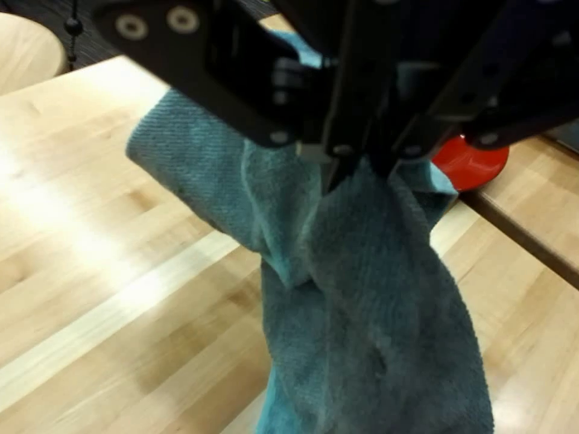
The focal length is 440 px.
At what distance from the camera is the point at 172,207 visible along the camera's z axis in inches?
13.62

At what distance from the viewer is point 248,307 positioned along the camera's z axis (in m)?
0.31

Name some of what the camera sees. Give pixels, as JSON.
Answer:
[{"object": "plate", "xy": [470, 166]}, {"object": "bunched cloth", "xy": [370, 301]}]

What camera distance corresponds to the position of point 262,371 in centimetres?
28.9

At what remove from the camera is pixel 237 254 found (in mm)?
334
